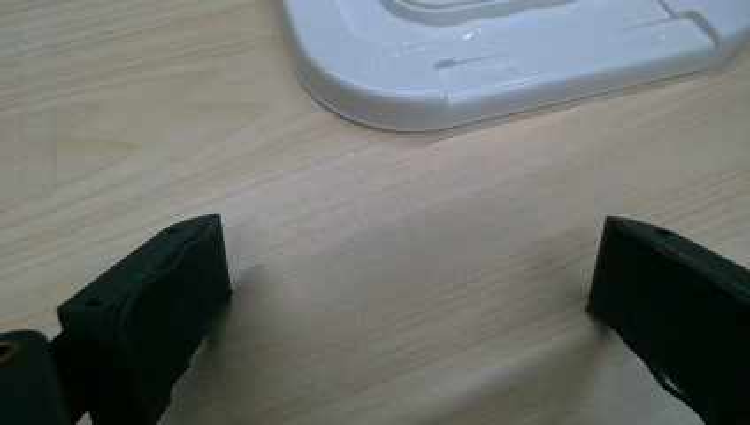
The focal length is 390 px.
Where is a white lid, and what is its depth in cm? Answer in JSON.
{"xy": [418, 66], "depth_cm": 11.7}
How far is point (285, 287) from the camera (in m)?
0.100
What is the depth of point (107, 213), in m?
0.110
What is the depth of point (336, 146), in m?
0.119
